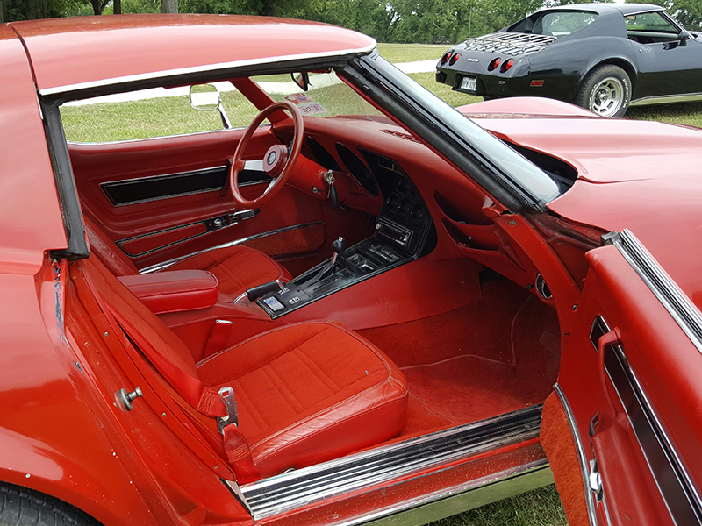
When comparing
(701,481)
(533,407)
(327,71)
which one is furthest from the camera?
(533,407)

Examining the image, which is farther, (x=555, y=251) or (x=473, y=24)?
(x=473, y=24)

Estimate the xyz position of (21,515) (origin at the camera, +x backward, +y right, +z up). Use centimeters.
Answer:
(-110, -67, -51)

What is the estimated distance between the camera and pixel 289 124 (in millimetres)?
3025

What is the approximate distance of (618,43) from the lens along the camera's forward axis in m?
6.53

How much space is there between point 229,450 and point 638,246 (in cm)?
120

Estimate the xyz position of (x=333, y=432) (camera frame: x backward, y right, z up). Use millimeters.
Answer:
(-1657, -52, -517)

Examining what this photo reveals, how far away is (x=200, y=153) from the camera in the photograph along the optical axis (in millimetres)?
3082

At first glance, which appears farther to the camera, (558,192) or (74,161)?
(74,161)

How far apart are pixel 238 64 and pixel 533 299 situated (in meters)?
1.83

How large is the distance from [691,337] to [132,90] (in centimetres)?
132

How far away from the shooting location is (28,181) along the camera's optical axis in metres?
1.10

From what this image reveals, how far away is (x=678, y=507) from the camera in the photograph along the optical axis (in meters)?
1.02

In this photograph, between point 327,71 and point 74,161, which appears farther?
point 74,161

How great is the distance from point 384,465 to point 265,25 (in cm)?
129

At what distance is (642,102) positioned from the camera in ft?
22.2

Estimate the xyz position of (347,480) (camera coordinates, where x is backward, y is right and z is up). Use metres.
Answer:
(-1.55, -0.01, -0.62)

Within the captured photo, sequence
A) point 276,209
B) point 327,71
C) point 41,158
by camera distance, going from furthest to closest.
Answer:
point 276,209 → point 327,71 → point 41,158

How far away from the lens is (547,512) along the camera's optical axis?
2021 millimetres

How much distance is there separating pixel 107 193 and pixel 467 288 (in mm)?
1948

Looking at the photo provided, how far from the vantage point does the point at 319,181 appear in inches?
111

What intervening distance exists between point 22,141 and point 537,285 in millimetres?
1572

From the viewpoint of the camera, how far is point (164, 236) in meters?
3.07
